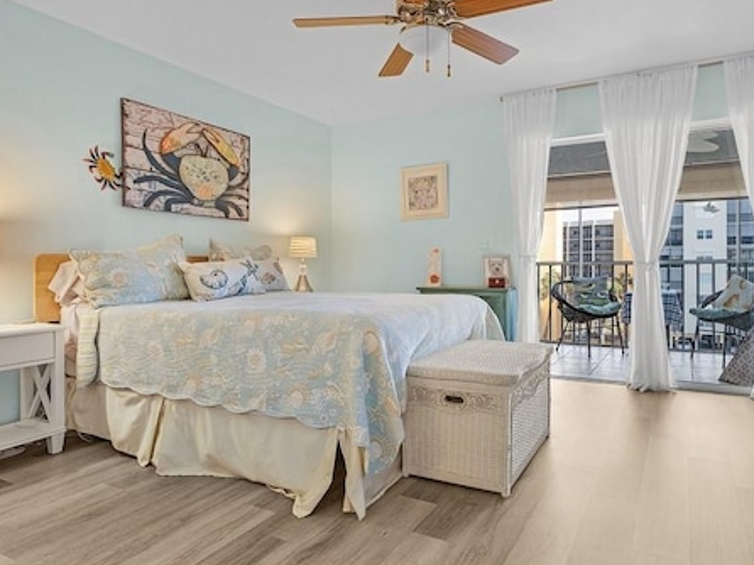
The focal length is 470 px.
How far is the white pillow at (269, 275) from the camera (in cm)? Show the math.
Edges: (264, 259), (277, 291)
Actual size ≈ 27.2 cm
Apparent size = √((277 - 264)² + (291 - 259)²) = 35 px
Depth = focal length × actual size / apparent size = 470 × 27.2 / 35 = 365.3 cm
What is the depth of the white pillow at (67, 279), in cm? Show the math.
Edges: (67, 260), (67, 305)
Actual size ≈ 27.5 cm
Apparent size = 305 - 260 = 45 px
Depth = focal length × actual size / apparent size = 470 × 27.5 / 45 = 287.2 cm
